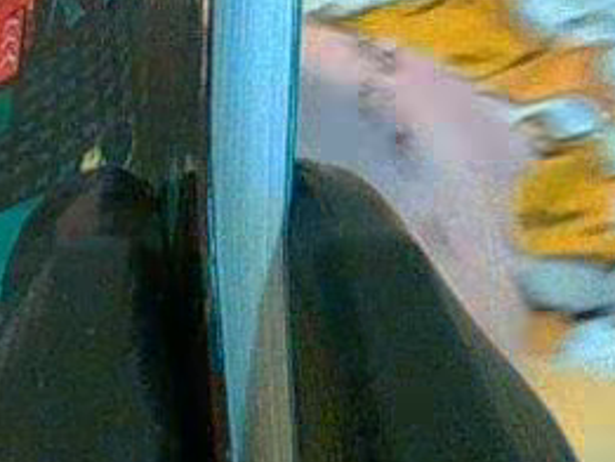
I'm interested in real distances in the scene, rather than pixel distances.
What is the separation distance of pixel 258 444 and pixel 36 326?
0.02m

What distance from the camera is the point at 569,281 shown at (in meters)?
0.43

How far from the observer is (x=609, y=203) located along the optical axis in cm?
48.4

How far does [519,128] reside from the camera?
1.772ft

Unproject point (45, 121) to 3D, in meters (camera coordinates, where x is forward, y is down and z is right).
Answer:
(0.128, -0.015, -0.036)

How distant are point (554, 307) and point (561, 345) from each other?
20 mm

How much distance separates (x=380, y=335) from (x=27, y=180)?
0.08 meters

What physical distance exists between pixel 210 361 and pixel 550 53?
603 millimetres

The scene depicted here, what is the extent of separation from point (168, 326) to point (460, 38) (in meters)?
0.61

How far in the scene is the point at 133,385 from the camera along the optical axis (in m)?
0.06

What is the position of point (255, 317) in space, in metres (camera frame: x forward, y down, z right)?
(0.077, 0.007, -0.004)

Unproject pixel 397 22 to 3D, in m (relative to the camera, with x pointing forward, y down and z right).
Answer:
(0.670, -0.144, 0.061)

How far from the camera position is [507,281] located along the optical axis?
16.44 inches

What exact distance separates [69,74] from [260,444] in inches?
2.74

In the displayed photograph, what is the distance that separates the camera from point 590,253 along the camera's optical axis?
1.467ft

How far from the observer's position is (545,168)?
1.653 feet

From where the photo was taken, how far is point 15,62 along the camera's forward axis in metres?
0.14

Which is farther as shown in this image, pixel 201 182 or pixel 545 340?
pixel 545 340

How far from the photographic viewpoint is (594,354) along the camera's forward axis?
0.39m
